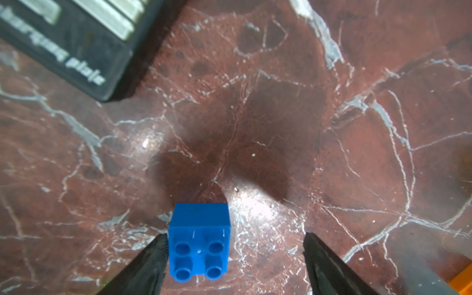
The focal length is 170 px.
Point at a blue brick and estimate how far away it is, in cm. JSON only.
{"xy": [200, 225], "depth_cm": 8.4}
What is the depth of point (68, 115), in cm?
7.8
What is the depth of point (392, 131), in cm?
10.4
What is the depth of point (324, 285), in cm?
7.9
